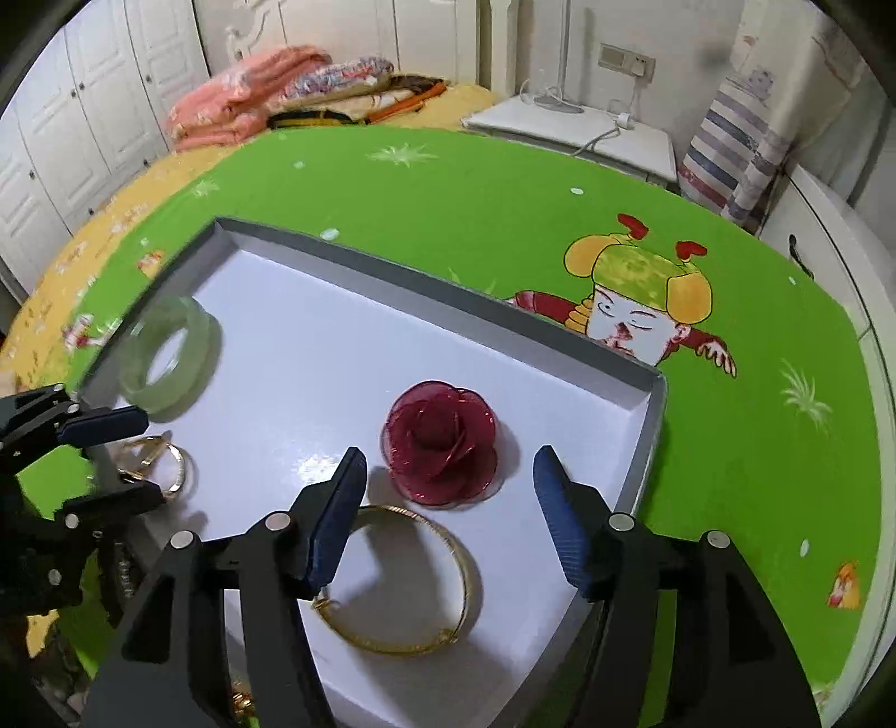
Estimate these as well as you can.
Give me the width of the red fabric rose, please. Use cm. If it isn't there, say "null".
=> 4.1cm
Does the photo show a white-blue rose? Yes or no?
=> No
